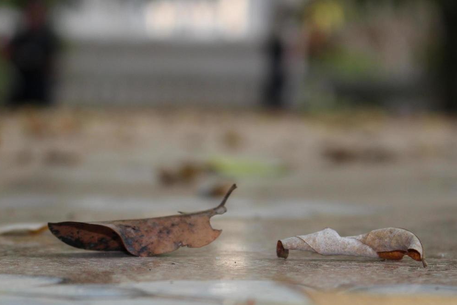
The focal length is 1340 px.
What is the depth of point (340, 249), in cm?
48.7
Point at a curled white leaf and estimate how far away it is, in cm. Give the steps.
Position in the image: (356, 244)
Opposite edges: (276, 243), (421, 244)
Span in the image = √((421 - 276)² + (244 - 243)²) = 145 px
Physical span ≈ 5.2 cm
Depth = focal length × physical span / span in the image = 1340 × 5.2 / 145 = 48.1 cm
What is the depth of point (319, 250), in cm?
48.7
